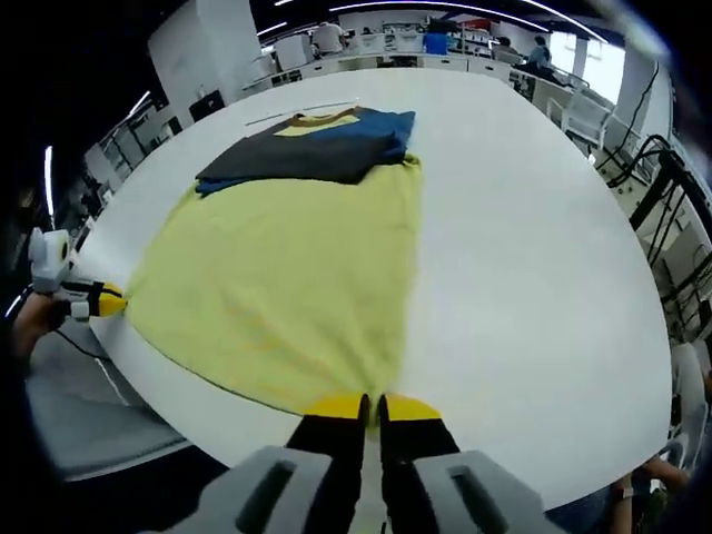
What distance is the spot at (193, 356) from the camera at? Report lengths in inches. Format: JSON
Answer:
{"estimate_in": 5.6}
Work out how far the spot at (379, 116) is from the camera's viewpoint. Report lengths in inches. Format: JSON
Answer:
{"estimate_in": 11.8}
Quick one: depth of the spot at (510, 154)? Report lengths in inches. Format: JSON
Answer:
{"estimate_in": 8.9}
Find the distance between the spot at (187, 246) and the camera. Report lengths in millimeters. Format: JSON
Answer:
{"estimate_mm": 210}
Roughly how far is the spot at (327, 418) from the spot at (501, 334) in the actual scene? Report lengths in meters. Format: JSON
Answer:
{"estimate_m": 0.109}
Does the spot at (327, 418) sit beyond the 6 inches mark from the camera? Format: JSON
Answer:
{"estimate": false}
